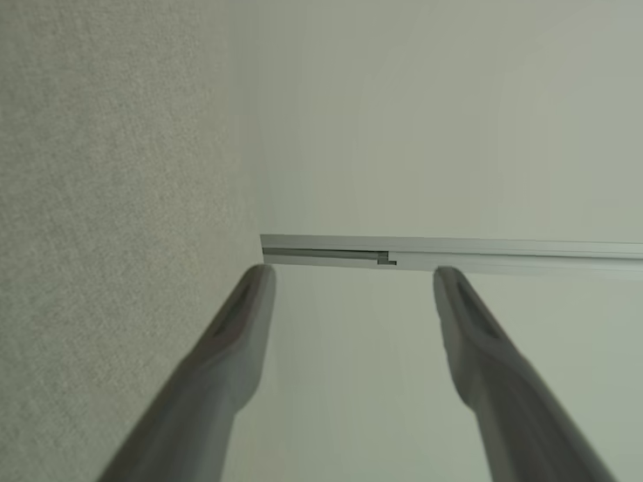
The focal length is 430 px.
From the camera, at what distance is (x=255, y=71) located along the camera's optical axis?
26.00 inches

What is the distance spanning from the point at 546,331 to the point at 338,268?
0.399m

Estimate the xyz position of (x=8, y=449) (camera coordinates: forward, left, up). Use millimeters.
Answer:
(151, 107, -72)

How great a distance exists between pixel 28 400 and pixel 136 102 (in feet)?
0.451

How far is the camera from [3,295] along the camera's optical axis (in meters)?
0.150

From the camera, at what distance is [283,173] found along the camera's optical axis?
719mm

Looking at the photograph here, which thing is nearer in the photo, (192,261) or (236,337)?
(236,337)

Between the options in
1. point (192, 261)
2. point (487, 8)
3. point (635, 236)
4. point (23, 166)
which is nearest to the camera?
point (23, 166)

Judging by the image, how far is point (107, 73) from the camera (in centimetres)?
19.6

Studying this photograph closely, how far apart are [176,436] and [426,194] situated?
0.661 meters

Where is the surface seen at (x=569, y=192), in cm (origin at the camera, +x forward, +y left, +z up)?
(64.1, -39.4, 7.8)

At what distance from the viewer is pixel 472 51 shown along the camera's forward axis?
59.2 centimetres

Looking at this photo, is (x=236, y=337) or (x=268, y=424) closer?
(x=236, y=337)

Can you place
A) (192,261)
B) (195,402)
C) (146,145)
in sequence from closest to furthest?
1. (195,402)
2. (146,145)
3. (192,261)

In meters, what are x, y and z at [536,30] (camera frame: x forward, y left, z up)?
(0.564, -0.299, 0.295)

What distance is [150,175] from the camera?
0.227 metres

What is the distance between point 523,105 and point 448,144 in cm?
12.1

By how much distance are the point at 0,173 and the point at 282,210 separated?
602 millimetres

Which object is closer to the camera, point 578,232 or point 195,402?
point 195,402

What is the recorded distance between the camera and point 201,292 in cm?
27.8

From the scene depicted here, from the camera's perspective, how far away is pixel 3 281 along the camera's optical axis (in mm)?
150

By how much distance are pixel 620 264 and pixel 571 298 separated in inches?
3.87

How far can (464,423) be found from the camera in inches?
34.12
